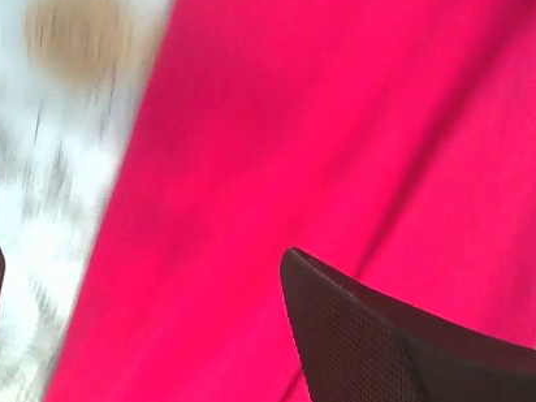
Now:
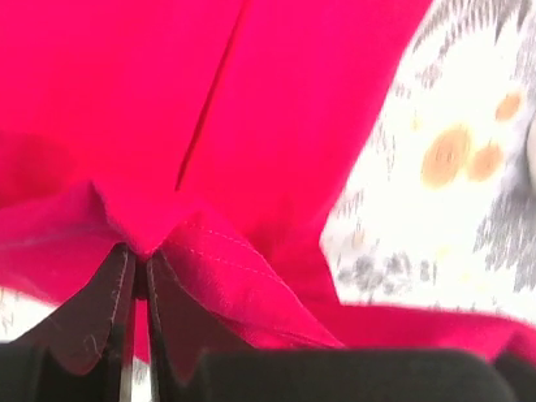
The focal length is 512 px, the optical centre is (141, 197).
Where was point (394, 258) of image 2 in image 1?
out of view
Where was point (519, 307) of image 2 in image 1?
out of view
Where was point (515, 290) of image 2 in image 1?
out of view
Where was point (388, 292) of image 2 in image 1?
out of view
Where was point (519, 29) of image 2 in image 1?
out of view
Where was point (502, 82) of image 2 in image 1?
out of view
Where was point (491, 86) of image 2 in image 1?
out of view
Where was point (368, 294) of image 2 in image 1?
out of view
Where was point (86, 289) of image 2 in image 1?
on the gripper
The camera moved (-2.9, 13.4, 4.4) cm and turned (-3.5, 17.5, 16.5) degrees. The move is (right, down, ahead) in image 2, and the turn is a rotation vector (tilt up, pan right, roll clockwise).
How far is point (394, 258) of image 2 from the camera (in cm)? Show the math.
Same point in image 1: out of view, so can't triangulate
Depth ≈ 34.3 cm
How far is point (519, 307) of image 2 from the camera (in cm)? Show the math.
Same point in image 1: out of view, so can't triangulate
Depth ≈ 44.2 cm
